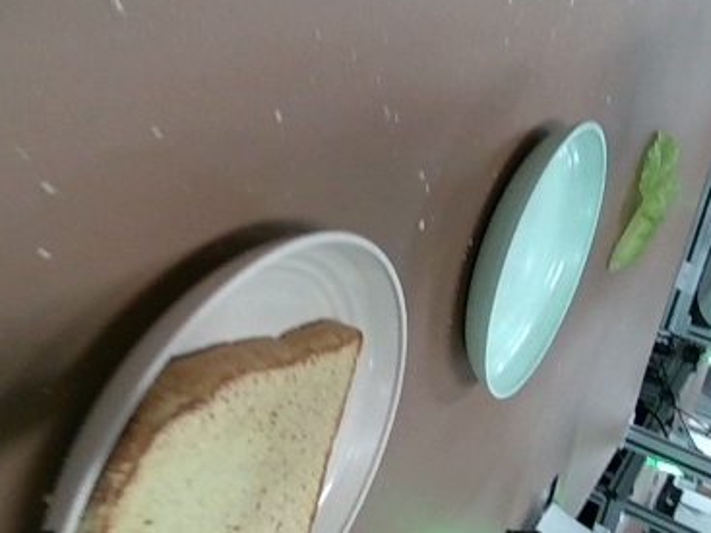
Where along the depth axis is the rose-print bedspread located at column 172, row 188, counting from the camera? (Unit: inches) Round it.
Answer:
Not found.
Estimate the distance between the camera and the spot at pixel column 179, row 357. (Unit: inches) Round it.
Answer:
10
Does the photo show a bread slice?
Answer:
Yep.
